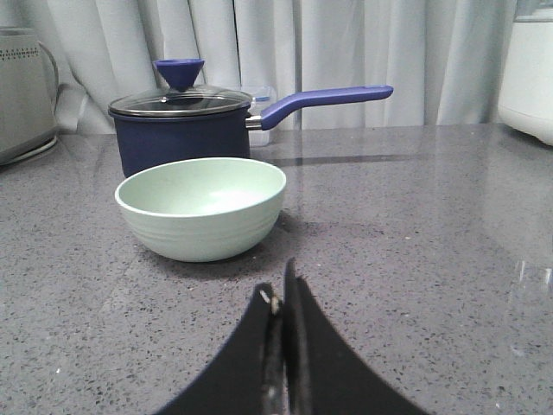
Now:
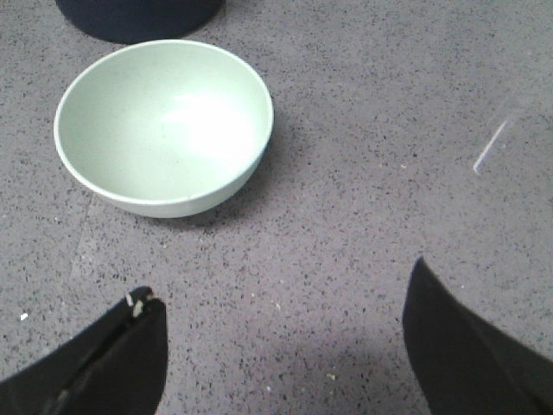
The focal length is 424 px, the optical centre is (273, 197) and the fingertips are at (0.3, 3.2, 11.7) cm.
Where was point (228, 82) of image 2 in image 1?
[252, 183]
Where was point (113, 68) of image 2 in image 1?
[162, 175]
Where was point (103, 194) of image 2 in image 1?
[151, 218]
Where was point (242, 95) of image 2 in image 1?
[262, 188]
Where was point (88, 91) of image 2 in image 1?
[142, 184]
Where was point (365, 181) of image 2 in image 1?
[374, 247]
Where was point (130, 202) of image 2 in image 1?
[174, 217]
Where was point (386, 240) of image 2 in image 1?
[402, 279]
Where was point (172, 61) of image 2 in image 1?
[209, 174]
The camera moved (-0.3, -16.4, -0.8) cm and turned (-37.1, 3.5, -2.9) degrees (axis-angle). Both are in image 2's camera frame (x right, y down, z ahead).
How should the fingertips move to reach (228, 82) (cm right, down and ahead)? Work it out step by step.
Match in image 1: (252, 183)
Lens distortion: small
Without the rotation = (252, 183) rotated by (37.1, -3.5, 2.9) degrees = (225, -150)
Shift in y = -150 - 82 = -232 px
Pixels from centre = -150 - 197 = -347 px
Depth = (focal length · move down - pixels from centre · move ahead) / shift = (424 · (-16.4) - (-347) · (-0.8)) / (-232) = (-6953.6 - 277.6) / (-232) = -7231.2 / (-232) = 31.2 cm
Right of the camera = (x - centre x) · depth / focal length = (228 - 273) · 31.2 / 424 = -3.3 cm
Down from the camera = (y - centre y) · depth / focal length = (82 - 197) · 31.2 / 424 = -8.5 cm
Offset = (right, down, depth) - fingertips = (-3.3, -8.5, 31.2) - (0.3, 3.2, 11.7) = (-3.6, -11.7, 19.5) cm
Would the fingertips close on that exact spot? no
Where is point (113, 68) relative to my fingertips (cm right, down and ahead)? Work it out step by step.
Match in image 1: (162, 175)
Lens distortion: small
Without the rotation = (162, 175) rotated by (37.1, -3.5, 2.9) degrees = (103, -174)
Shift in y = -174 - 68 = -242 px
Pixels from centre = -174 - 197 = -371 px
Depth = (focal length · move down - pixels from centre · move ahead) / shift = (424 · (-16.4) - (-371) · (-0.8)) / (-242) = (-6953.6 - 296.8) / (-242) = -7250.4 / (-242) = 30.0 cm
Right of the camera ≈ -11.2 cm
Down from the camera ≈ -9.0 cm
Offset = (right, down, depth) - fingertips = (-11.2, -9.0, 30.0) - (0.3, 3.2, 11.7) = (-11.5, -12.2, 18.3) cm
Would the fingertips close on that exact spot? no
